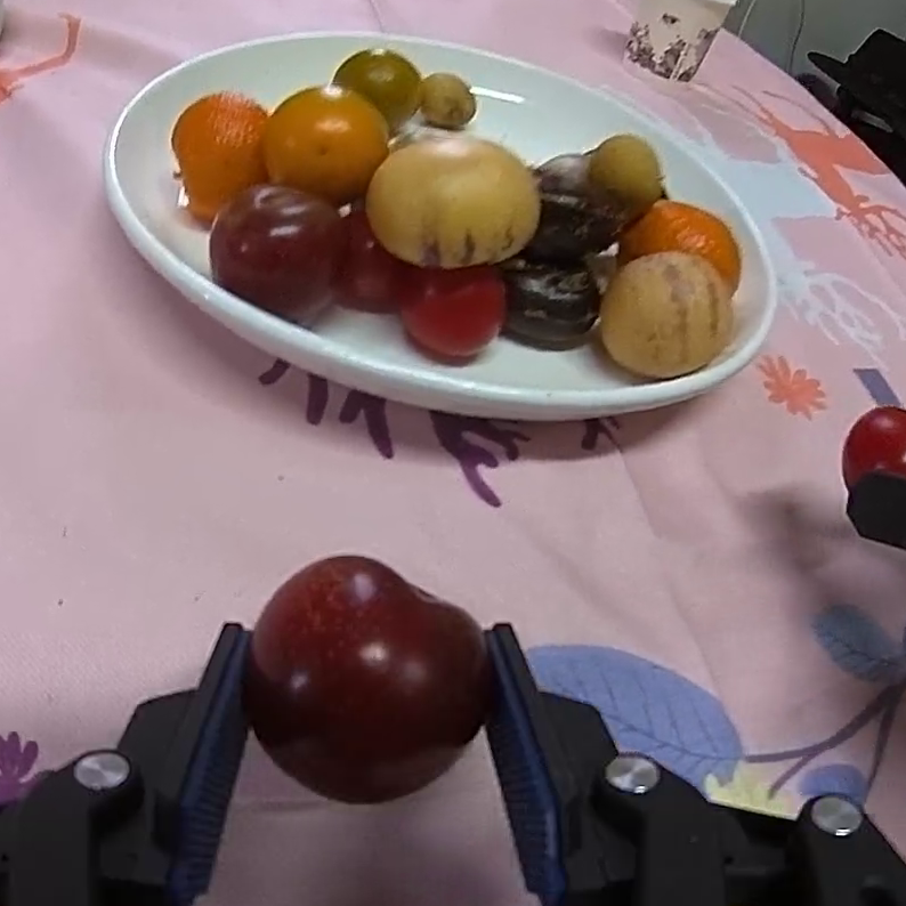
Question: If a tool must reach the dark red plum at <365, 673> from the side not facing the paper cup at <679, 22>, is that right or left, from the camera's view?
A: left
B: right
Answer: A: left

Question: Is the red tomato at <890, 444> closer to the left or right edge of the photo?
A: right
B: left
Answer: A: right

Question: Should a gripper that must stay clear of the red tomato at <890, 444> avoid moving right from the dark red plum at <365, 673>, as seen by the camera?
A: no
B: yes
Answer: B: yes

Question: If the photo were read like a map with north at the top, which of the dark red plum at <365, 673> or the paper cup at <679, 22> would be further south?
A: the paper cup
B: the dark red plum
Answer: B: the dark red plum

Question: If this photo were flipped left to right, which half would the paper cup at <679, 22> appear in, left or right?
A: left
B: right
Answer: A: left

